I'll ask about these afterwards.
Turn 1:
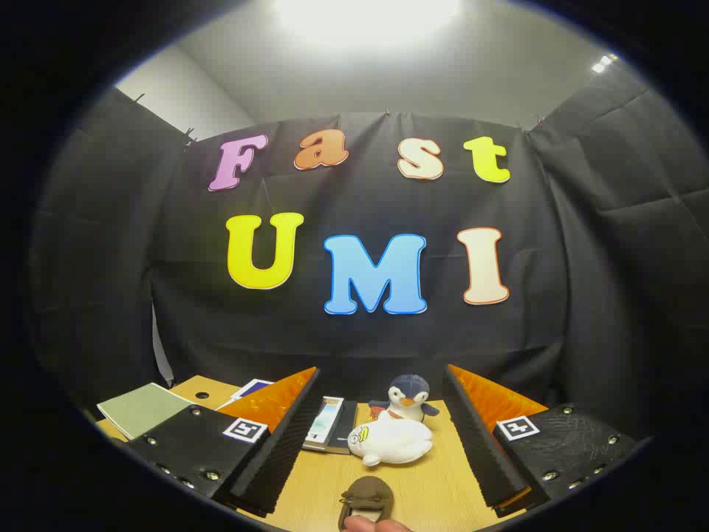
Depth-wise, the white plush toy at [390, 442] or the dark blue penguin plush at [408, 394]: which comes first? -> In this photo, of the white plush toy at [390, 442] and the dark blue penguin plush at [408, 394], the one closer to the camera is the white plush toy.
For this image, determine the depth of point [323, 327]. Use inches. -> The photo places point [323, 327] at a depth of 31.9 inches.
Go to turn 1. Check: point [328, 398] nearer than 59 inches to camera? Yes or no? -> yes
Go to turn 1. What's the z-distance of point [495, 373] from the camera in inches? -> The scene depth at point [495, 373] is 26.7 inches.
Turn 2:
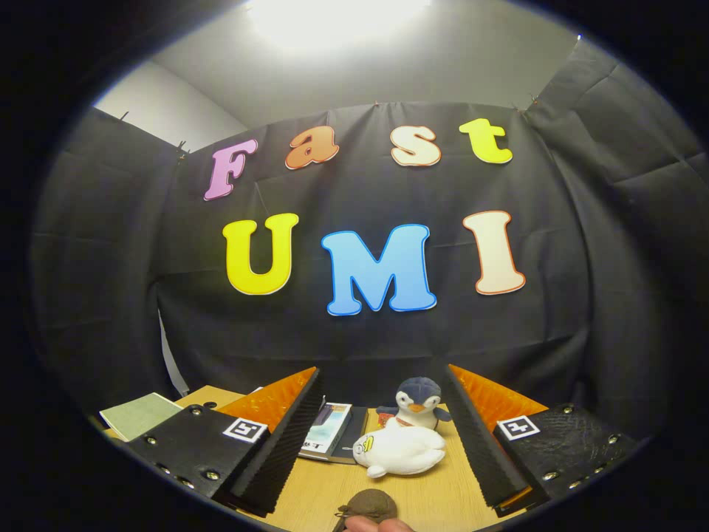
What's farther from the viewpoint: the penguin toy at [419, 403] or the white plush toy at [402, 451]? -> Out of the penguin toy at [419, 403] and the white plush toy at [402, 451], the one further from the camera is the penguin toy.
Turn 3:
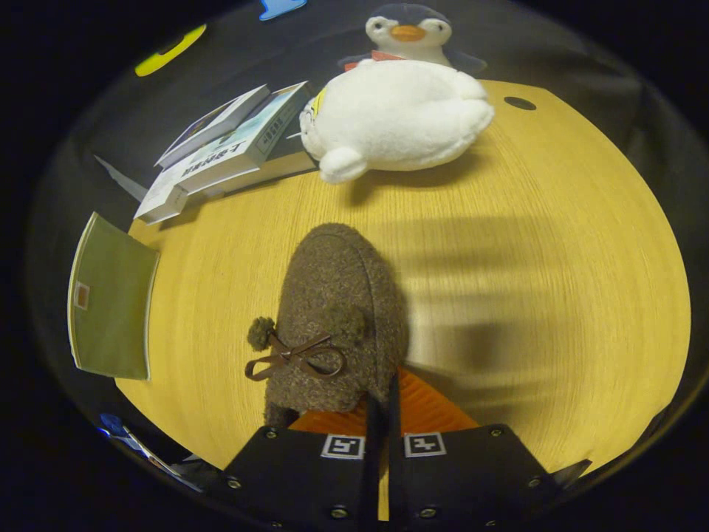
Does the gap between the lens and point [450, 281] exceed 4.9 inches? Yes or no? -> yes
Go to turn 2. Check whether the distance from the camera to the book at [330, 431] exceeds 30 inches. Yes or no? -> no
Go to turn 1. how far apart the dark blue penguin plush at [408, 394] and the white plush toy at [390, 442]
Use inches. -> distance from the dark blue penguin plush at [408, 394] to the white plush toy at [390, 442] is roughly 5.3 inches
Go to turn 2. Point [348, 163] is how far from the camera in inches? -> Point [348, 163] appears at a camera distance of 32.7 inches.
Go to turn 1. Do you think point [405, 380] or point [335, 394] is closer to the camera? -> The nearer to the camera, of point [405, 380] and point [335, 394], is point [405, 380].
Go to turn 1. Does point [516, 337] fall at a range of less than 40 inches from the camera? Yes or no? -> yes
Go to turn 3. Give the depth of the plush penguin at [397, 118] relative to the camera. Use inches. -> The range from the camera to the plush penguin at [397, 118] is 5.8 inches.
